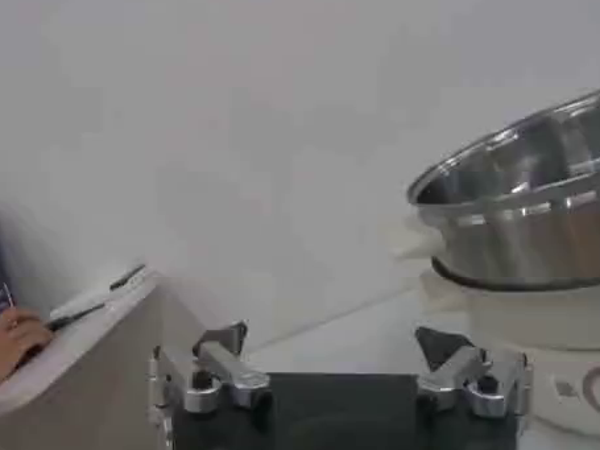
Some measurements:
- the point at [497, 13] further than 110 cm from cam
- Nope
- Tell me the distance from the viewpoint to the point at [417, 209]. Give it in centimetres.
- ~39.1 cm
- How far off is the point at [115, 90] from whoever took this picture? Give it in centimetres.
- ~74.1 cm
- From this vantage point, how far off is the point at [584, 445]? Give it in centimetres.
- ~34.3 cm
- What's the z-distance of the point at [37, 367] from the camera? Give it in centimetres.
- ~54.4 cm
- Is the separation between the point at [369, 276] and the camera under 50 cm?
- Nope
